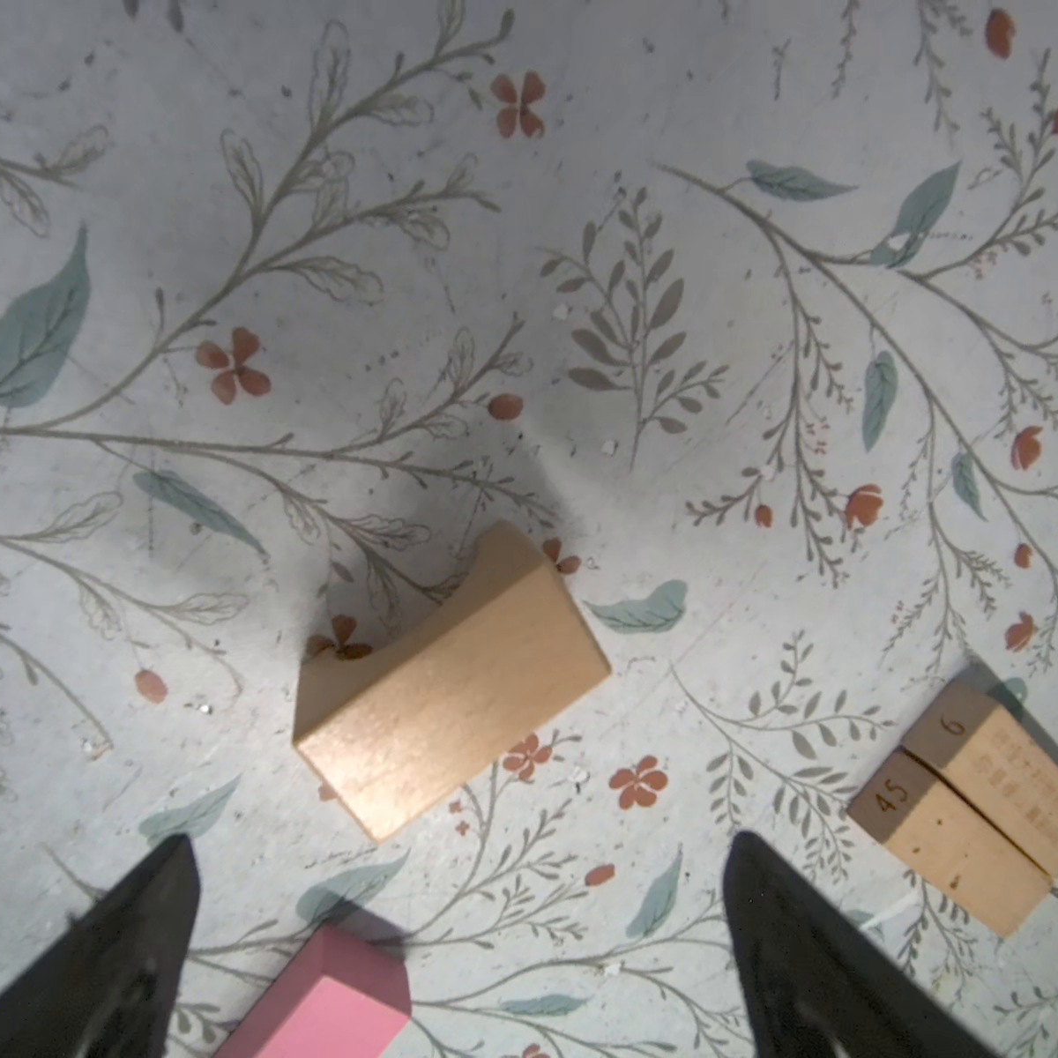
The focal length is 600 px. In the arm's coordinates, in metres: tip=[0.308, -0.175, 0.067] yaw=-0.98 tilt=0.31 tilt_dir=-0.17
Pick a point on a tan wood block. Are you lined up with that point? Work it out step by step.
Tan wood block: pixel (450, 677)
Spot straight below the gripper: (425, 768)
Offset right in the picture ≈ 0.005 m
Offset up in the picture ≈ 0.018 m
Picture right, in the arm's axes = (cos(yaw), sin(yaw)) = (cos(-0.98), sin(-0.98)) = (0.557, -0.830)
Picture up, in the arm's axes = (-sin(yaw), cos(yaw)) = (0.830, 0.557)
Move = offset right · picture right + offset up · picture up = 0.005 · (0.557, -0.830) + 0.018 · (0.830, 0.557) = (0.018, 0.006) m
Goal = tip + move = (0.308, -0.175) + (0.018, 0.006) = (0.326, -0.169) m
Distance to move = √(0.018² + 0.006²) = 0.019 m
Lined up (within 0.02 m)? 0.019 < 0.02, so yes
